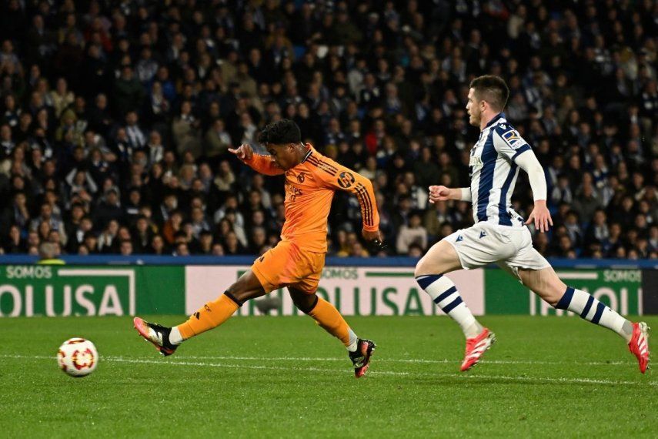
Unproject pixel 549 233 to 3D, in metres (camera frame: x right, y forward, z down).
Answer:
(4.04, 41.31, 0.26)

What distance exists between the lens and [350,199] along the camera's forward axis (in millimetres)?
38969

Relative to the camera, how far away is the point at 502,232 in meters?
15.9

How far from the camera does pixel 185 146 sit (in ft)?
125

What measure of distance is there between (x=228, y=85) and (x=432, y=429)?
95.8ft

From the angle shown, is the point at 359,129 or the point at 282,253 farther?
the point at 359,129

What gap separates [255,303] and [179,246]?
1512 mm

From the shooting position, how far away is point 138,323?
15.9 m

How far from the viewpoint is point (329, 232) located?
3841 cm

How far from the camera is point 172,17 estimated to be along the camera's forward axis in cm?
4109

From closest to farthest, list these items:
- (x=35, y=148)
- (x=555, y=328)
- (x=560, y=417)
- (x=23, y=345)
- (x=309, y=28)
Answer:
1. (x=560, y=417)
2. (x=23, y=345)
3. (x=555, y=328)
4. (x=35, y=148)
5. (x=309, y=28)

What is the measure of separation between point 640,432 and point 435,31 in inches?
1435

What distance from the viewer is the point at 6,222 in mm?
34500

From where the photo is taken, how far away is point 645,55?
48.9 m

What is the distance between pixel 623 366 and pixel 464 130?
24.3 metres

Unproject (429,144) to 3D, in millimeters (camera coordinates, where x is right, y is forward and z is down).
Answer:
(1895, 42344, -1411)

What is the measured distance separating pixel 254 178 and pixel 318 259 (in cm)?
2163

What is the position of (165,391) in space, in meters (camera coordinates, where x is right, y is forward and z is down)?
(-1.06, 14.66, 1.12)

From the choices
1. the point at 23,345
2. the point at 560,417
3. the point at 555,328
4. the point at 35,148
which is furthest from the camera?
the point at 35,148

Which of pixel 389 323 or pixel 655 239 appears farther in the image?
pixel 655 239

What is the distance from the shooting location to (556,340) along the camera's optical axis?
83.3 feet

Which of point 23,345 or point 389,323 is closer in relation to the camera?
point 23,345

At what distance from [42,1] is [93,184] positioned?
5.41 metres
